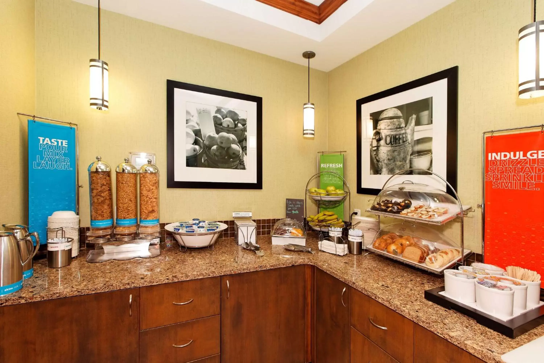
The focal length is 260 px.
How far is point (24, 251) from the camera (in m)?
1.37
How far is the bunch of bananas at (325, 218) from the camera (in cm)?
240.8
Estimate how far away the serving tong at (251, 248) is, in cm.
202.0
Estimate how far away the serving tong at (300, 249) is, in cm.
202.0
